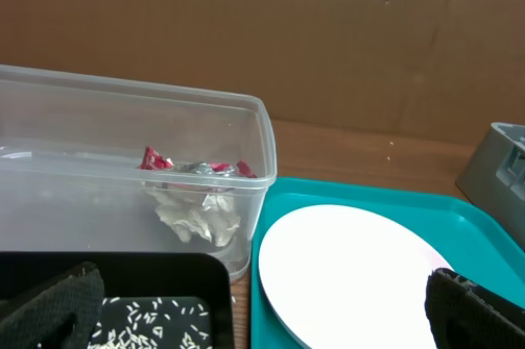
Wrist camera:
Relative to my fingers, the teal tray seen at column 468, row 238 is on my right.
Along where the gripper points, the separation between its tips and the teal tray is 25.4 cm.
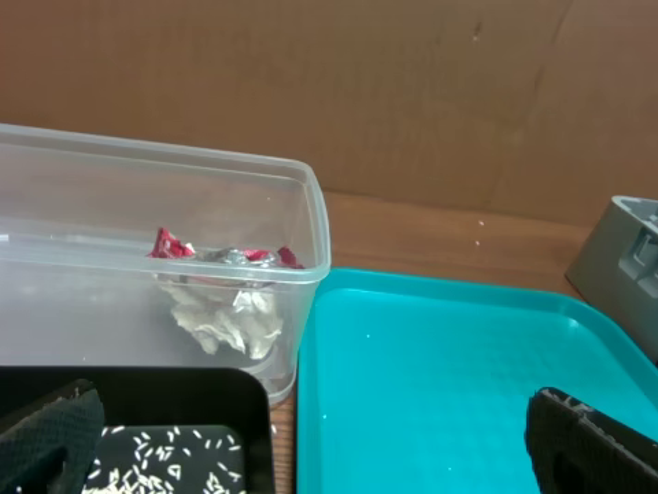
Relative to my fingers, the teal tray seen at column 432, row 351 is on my right.
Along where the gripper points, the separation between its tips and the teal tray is 22.2 cm.
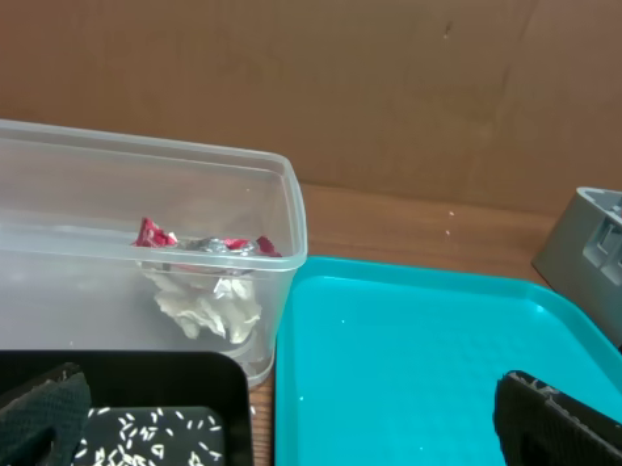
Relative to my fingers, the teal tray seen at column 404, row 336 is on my right.
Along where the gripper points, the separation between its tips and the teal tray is 22.2 cm.
